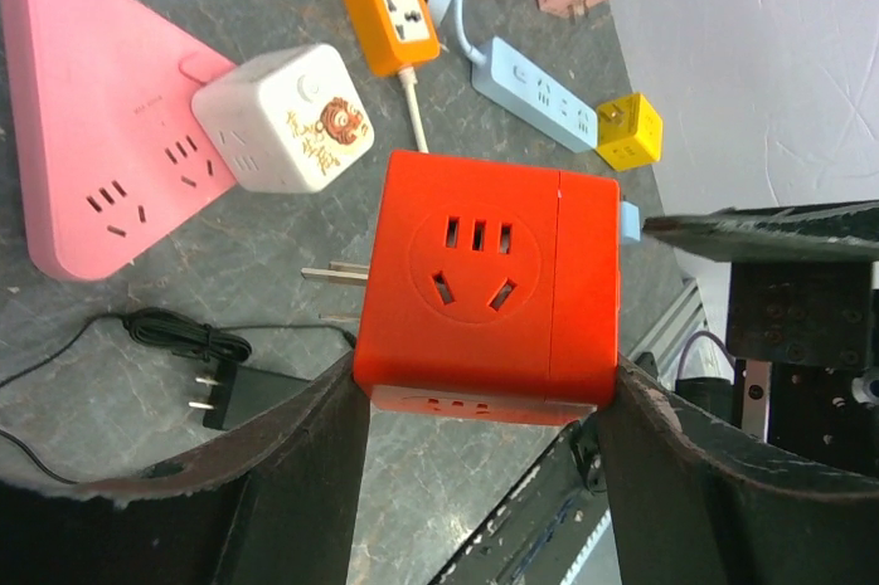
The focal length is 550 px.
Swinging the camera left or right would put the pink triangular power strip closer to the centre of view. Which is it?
left
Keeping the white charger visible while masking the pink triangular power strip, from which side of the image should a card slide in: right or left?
left
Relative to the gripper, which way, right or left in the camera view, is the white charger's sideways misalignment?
left
